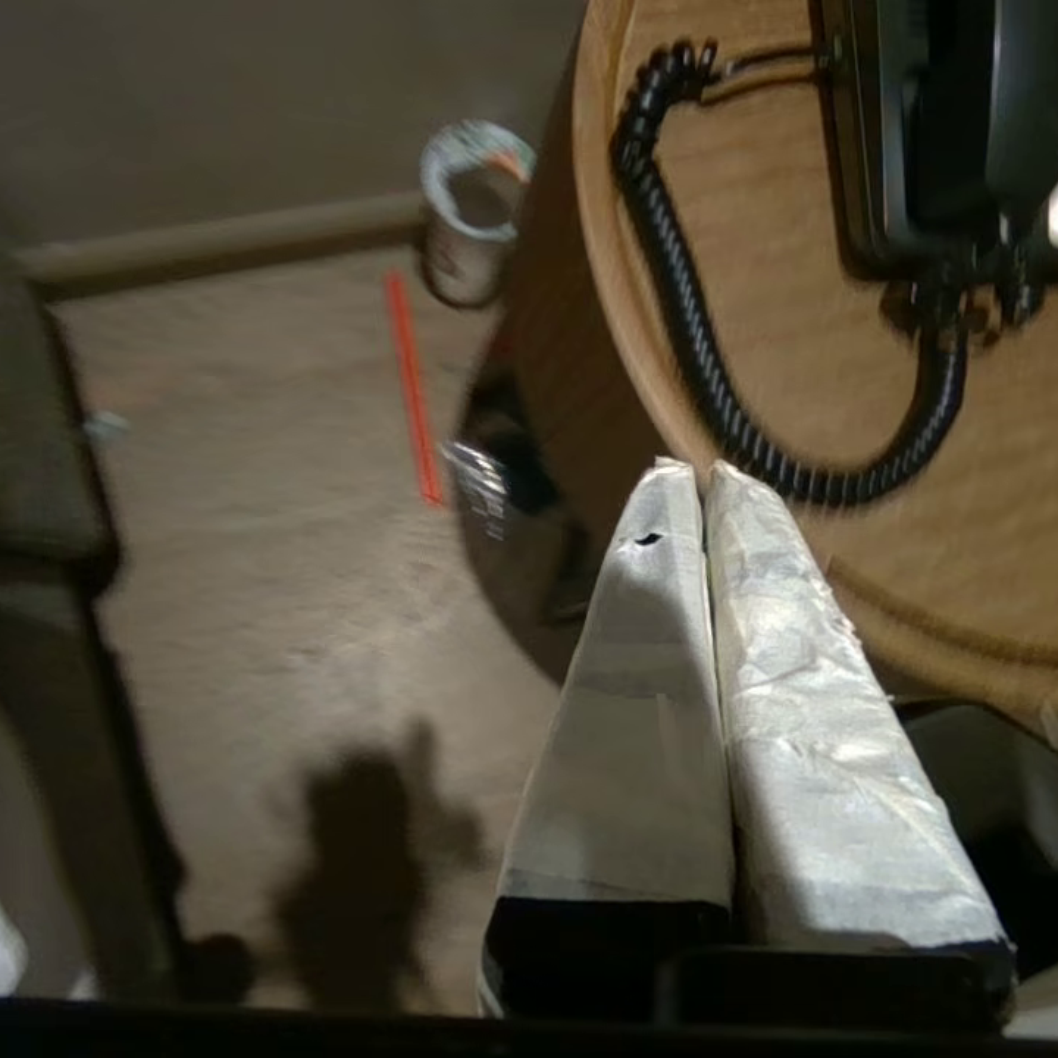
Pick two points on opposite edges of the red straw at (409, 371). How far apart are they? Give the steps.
Physical size ≈ 22.7 cm
Edges: (392, 271), (432, 504)
Size in pixels = √((432 − 392)² + (504 − 271)²) = 236 px
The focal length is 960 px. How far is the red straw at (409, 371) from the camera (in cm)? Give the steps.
Distance = focal length × physical size / size in pixels = 960 × 22.7 / 236 = 92.3 cm
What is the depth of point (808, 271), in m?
0.363
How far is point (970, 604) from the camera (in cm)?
35.6
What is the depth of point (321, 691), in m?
0.860
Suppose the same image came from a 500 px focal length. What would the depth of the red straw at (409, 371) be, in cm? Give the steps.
Distance = focal length × physical size / size in pixels = 500 × 22.7 / 236 = 48.1 cm
